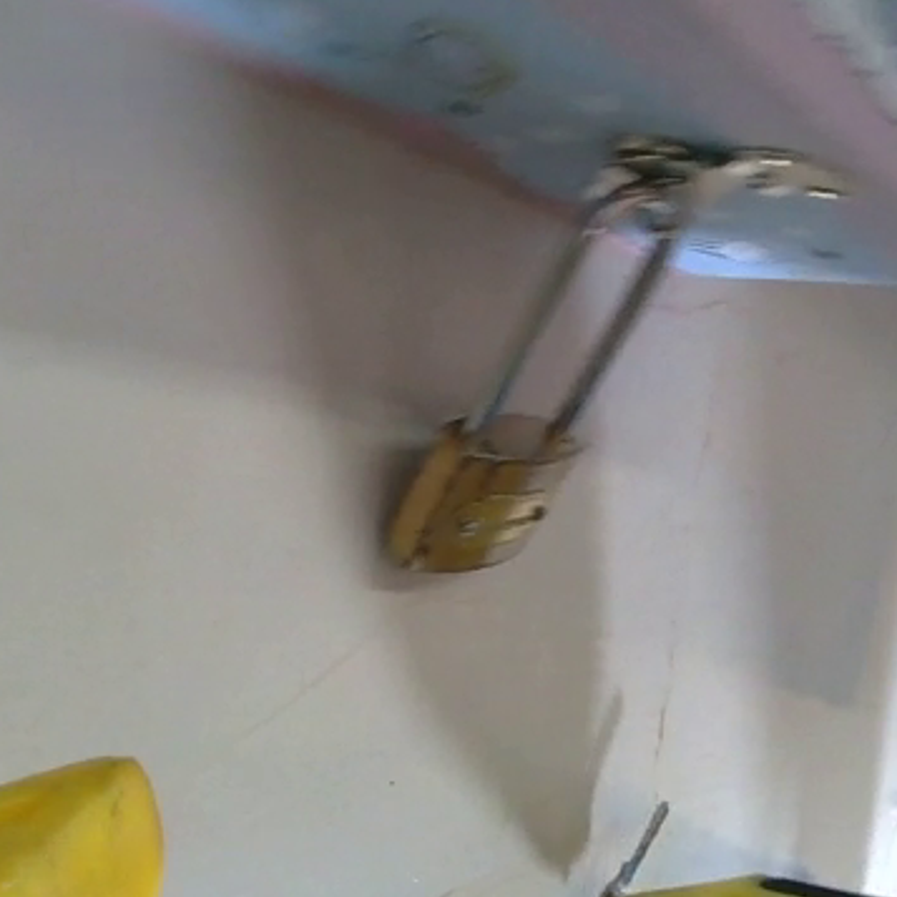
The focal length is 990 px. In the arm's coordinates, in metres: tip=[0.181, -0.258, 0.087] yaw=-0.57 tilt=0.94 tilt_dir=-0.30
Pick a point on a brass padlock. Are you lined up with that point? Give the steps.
Brass padlock: at (478, 501)
Going straight down, the gripper lands at: (130, 624)
Offset right in the image: about 0.052 m
Offset up in the image: about 0.008 m
Image right, in the arm's axes = (cos(yaw), sin(yaw)) = (cos(-0.57), sin(-0.57)) = (0.842, -0.540)
Image up, in the arm's axes = (-sin(yaw), cos(yaw)) = (0.540, 0.842)
Move = offset right * image right + offset up * image up = 0.052 * (0.842, -0.540) + 0.008 * (0.540, 0.842) = (0.048, -0.021) m
Target = tip + move = (0.181, -0.258) + (0.048, -0.021) = (0.229, -0.279) m
Length of the move = sqrt(0.048^2 + (-0.021)^2) = 0.052 m
Lined up (within 0.02 m)? 0.052 >= 0.02, so no
